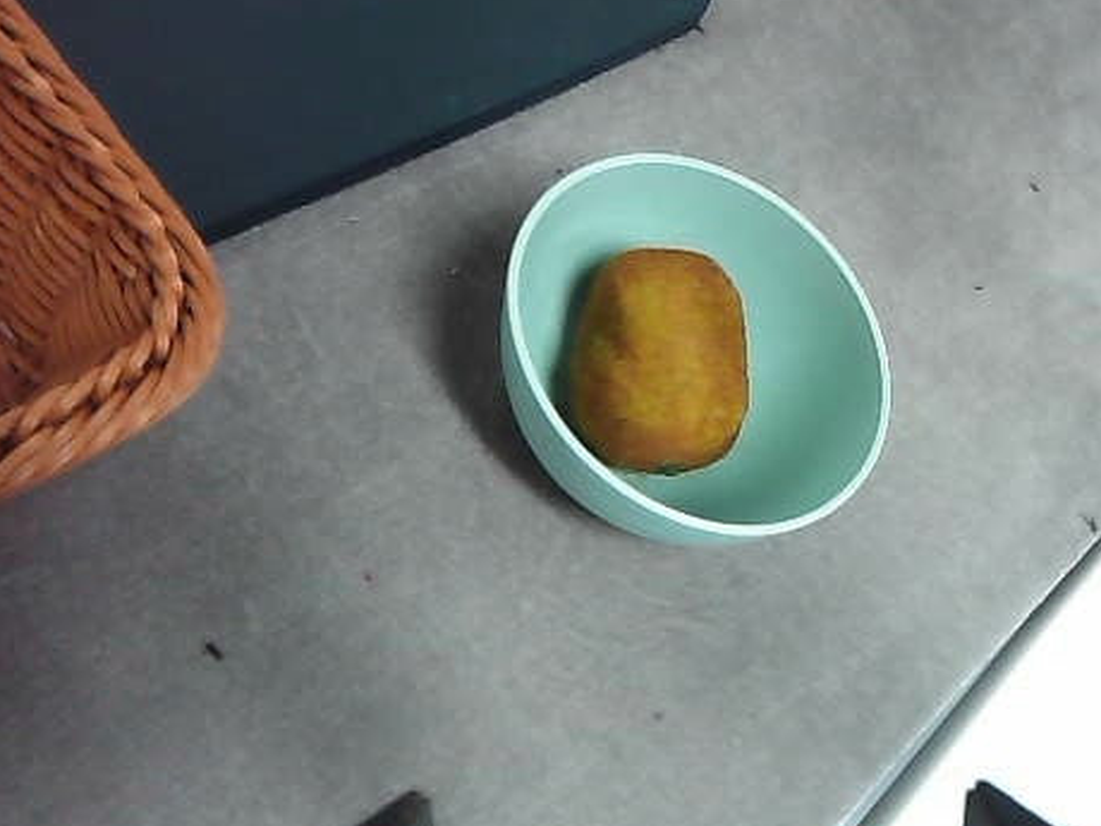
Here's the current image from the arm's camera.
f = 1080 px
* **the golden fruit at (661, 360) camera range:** 31.3 cm
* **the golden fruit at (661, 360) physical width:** 5.4 cm
